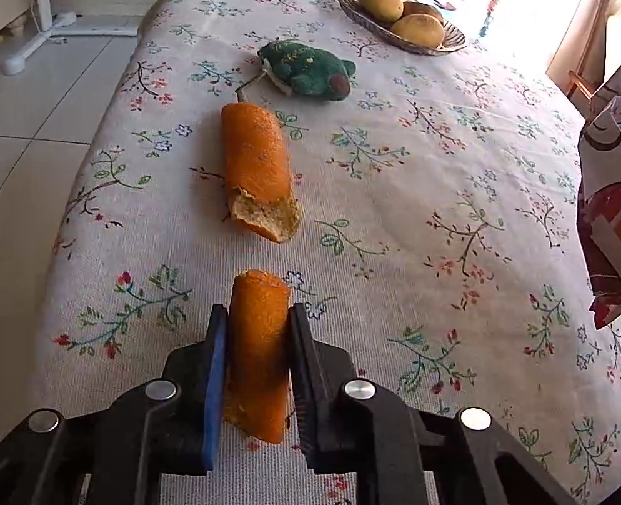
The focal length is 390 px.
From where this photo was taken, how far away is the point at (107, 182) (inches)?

Somewhere near 6.1in.

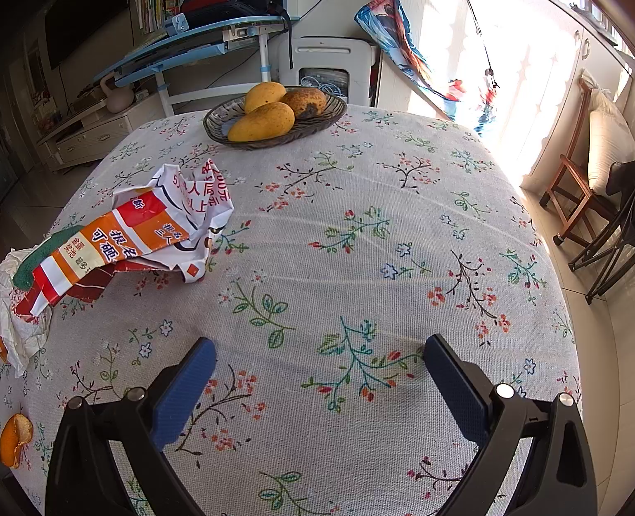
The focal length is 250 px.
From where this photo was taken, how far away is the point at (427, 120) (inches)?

Somewhere near 9.9in.

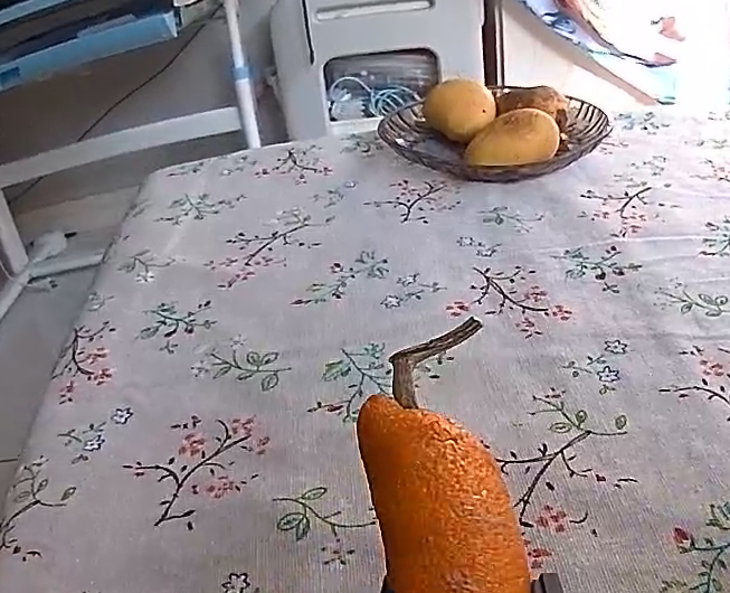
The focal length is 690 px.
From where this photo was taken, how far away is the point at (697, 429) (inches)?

Somewhere near 8.4in.

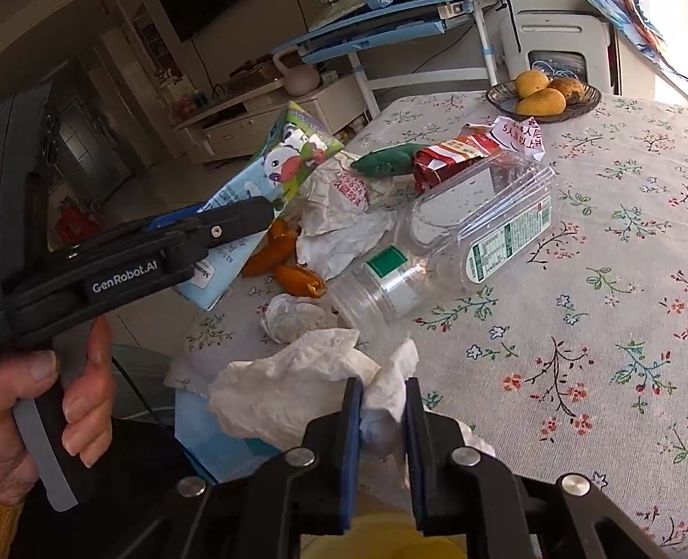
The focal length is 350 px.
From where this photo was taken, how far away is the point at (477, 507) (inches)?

Somewhere near 2.2in.

